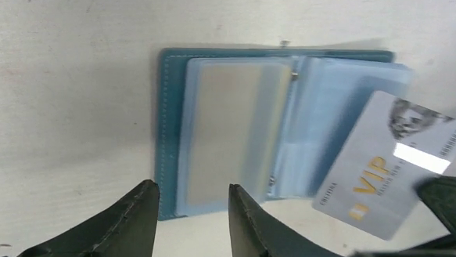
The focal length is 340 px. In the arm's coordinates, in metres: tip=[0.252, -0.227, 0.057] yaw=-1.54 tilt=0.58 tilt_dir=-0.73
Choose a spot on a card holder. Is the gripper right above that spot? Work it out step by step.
Card holder: pixel (169, 132)
Where the gripper would land: (160, 148)
Offset right in the image ≈ 0.005 m
Offset up in the image ≈ 0.009 m
Image right, in the arm's axes = (cos(yaw), sin(yaw)) = (cos(-1.54), sin(-1.54)) = (0.031, -1.000)
Image up, in the arm's axes = (-sin(yaw), cos(yaw)) = (1.000, 0.031)
Move = offset right · image right + offset up · image up = 0.005 · (0.031, -1.000) + 0.009 · (1.000, 0.031) = (0.009, -0.005) m
New position = tip + move = (0.252, -0.227) + (0.009, -0.005) = (0.261, -0.232) m
Length of the move = √(0.009² + (-0.005)²) = 0.010 m
Lined up (within 0.02 m)? 0.010 < 0.02, so yes
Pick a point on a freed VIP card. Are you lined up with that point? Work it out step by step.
Freed VIP card: pixel (385, 167)
Where the gripper would land: (160, 148)
Offset right in the image ≈ 0.125 m
Offset up in the image ≈ -0.017 m
Image right, in the arm's axes = (cos(yaw), sin(yaw)) = (cos(-1.54), sin(-1.54)) = (0.031, -1.000)
Image up, in the arm's axes = (-sin(yaw), cos(yaw)) = (1.000, 0.031)
Move = offset right · image right + offset up · image up = 0.125 · (0.031, -1.000) + (-0.017) · (1.000, 0.031) = (-0.013, -0.126) m
New position = tip + move = (0.252, -0.227) + (-0.013, -0.126) = (0.239, -0.353) m
Length of the move = √((-0.013)² + (-0.126)²) = 0.127 m
Lined up (within 0.02 m)? 0.127 ≥ 0.02, so no
